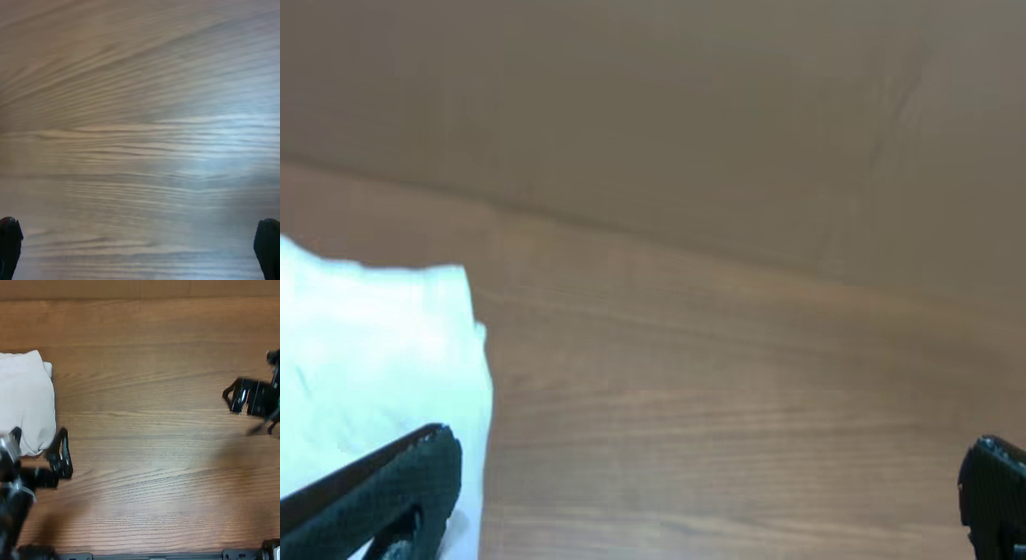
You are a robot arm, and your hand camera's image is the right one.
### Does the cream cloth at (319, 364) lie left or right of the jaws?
left

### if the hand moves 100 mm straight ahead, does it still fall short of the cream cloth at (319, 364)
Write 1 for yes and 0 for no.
1

